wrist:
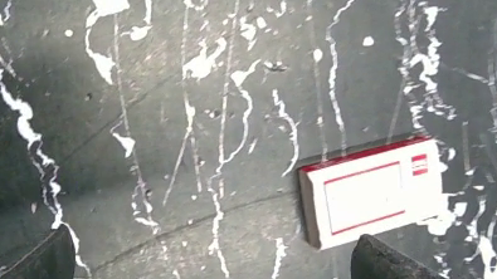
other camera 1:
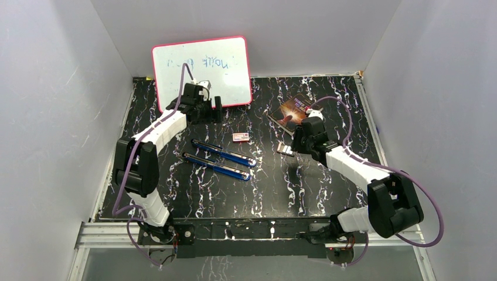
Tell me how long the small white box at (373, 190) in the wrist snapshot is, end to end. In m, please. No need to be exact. 0.07 m
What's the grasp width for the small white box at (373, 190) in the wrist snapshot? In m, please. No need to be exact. 0.04 m
